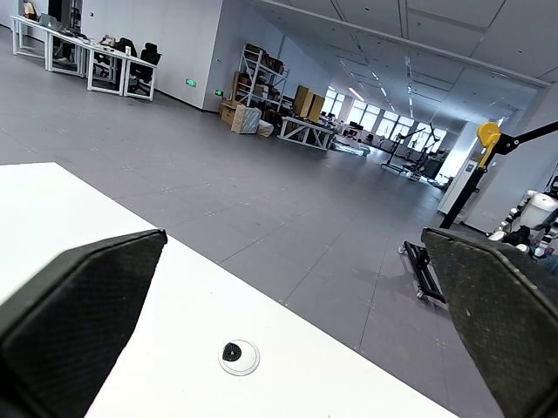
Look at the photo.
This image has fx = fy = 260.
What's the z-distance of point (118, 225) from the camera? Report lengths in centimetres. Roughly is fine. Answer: 55
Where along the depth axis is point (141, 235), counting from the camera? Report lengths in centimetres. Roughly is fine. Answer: 8
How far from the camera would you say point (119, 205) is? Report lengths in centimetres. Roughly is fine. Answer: 61
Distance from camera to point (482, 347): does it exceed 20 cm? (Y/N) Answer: N.
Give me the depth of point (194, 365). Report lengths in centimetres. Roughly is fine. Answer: 35
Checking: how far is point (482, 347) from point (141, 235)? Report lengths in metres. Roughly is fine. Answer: 0.10
